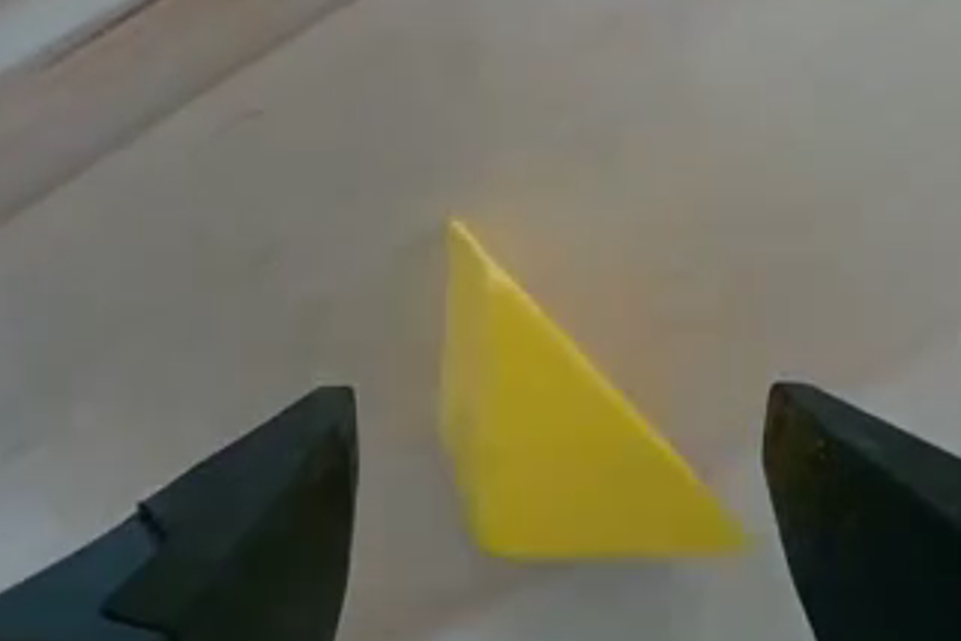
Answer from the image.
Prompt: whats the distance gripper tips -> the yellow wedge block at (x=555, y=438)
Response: 12 millimetres.

